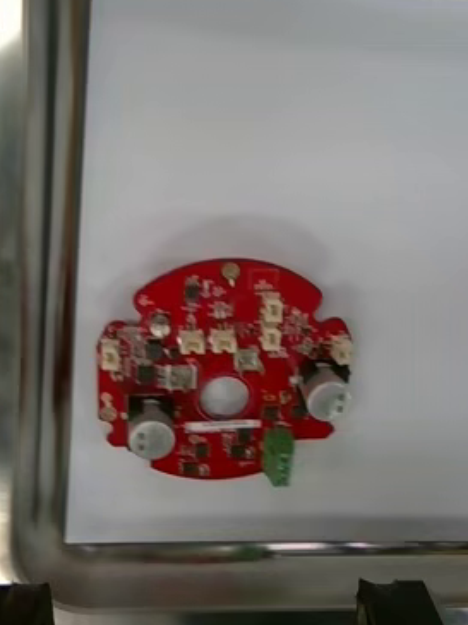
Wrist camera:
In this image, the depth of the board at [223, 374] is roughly 243 mm.
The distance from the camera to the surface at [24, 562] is 238 mm.
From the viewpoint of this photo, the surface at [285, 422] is 256 mm away.
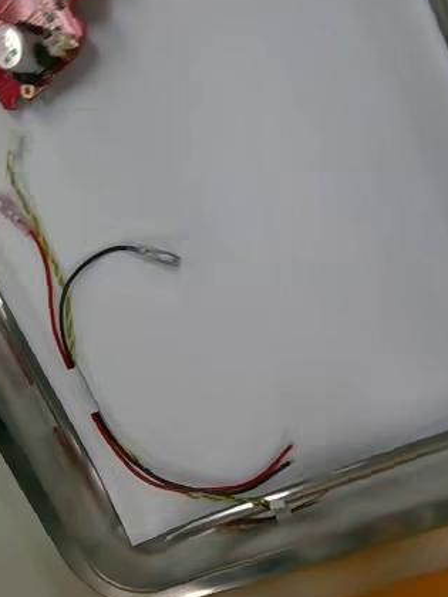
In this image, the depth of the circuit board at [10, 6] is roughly 232 mm.
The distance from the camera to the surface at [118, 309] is 252 mm.
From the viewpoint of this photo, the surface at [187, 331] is 246 mm away.
